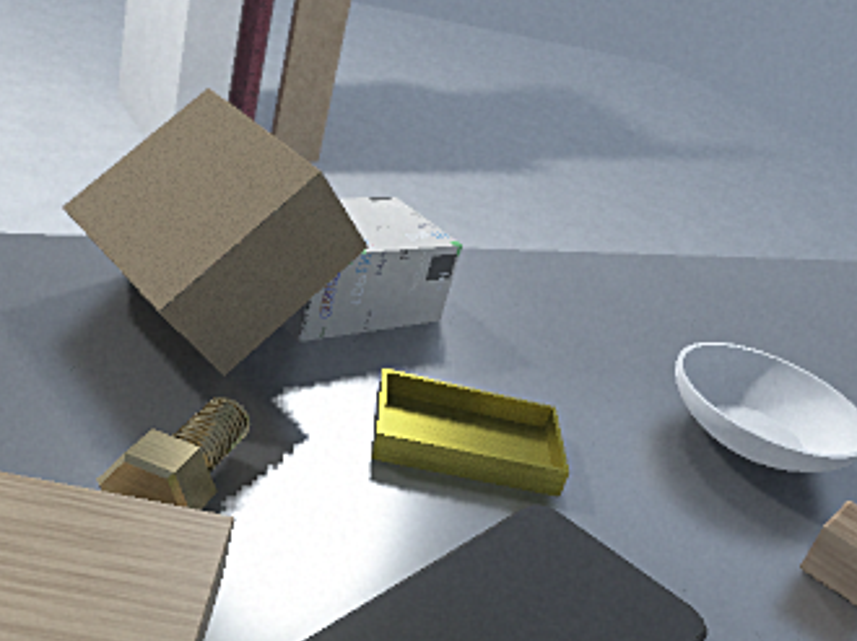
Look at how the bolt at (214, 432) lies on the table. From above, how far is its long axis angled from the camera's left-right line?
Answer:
73 degrees
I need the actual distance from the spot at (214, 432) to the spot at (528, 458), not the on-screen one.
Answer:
4.7 inches
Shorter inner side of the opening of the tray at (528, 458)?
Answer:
1.6 inches
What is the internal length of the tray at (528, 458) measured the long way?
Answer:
2.6 inches
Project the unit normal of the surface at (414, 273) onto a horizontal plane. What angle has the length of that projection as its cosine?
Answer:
0 degrees
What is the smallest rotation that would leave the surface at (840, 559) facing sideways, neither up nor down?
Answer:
0 degrees
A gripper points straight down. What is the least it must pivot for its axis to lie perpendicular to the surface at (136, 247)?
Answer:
43 degrees
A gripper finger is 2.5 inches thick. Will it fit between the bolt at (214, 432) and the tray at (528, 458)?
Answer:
no
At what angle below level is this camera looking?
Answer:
26 degrees
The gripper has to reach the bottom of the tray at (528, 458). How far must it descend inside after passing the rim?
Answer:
0.4 inches
